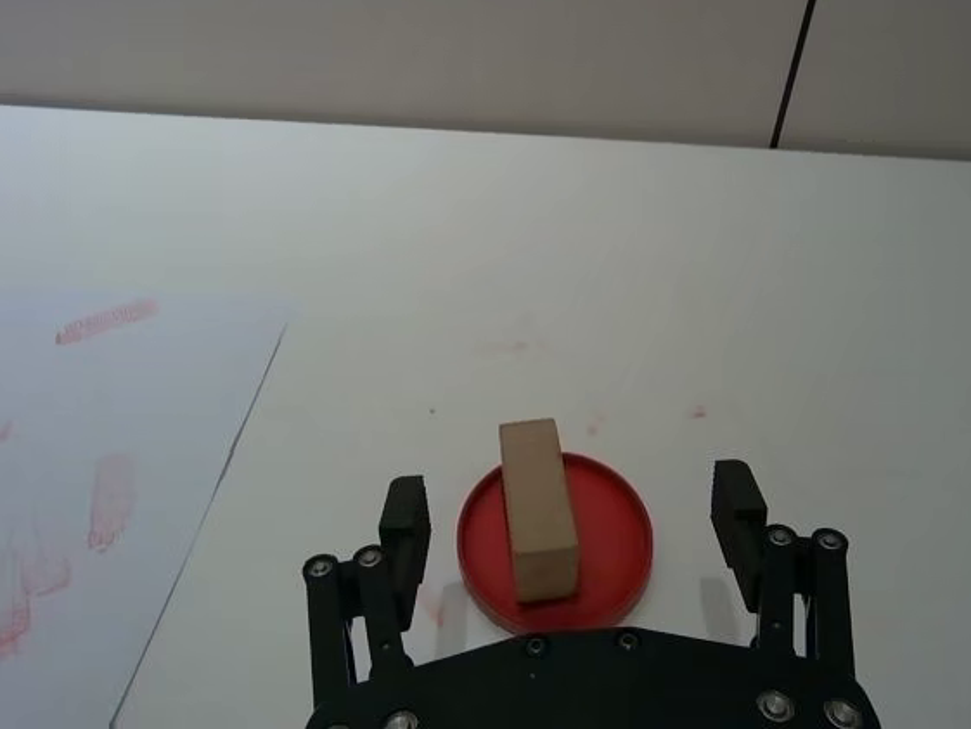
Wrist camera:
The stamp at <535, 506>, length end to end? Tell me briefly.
The physical length of the stamp at <535, 506> comes to roughly 0.059 metres.
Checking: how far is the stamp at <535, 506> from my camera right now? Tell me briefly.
From the lens, the stamp at <535, 506> is about 0.207 metres away.
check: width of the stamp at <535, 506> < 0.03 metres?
yes
